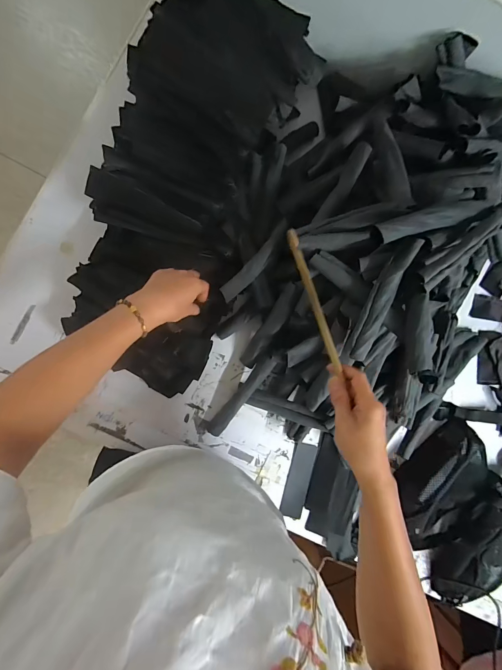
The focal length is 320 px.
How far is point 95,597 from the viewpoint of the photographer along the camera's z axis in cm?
18.7

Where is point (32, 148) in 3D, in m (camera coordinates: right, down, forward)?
(-0.987, -0.841, 1.430)

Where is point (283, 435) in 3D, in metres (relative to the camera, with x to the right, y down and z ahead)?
(0.068, 0.206, 0.651)

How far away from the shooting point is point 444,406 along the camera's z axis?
27.56 inches

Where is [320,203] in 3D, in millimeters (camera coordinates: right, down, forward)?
(119, -225, 541)

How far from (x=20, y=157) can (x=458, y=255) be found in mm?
1780

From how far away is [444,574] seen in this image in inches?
26.21

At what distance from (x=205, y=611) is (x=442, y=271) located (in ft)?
1.499

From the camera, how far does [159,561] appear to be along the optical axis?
21.6 centimetres

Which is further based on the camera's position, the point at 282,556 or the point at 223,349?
the point at 223,349

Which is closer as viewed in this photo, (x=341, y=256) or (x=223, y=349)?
(x=341, y=256)

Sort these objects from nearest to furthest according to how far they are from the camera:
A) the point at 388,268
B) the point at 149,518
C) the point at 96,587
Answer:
the point at 96,587, the point at 149,518, the point at 388,268

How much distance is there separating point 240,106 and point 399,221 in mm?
314

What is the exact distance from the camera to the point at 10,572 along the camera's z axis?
19.4cm

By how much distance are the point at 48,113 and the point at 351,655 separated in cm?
191.0

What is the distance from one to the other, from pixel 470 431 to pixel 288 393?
42.1cm

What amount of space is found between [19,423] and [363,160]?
593 mm

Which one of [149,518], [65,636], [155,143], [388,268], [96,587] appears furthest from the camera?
[155,143]

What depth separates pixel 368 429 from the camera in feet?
1.235

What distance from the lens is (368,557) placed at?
377mm

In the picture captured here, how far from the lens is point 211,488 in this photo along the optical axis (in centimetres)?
34.1

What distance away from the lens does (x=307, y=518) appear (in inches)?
25.72

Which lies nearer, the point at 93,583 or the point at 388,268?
the point at 93,583
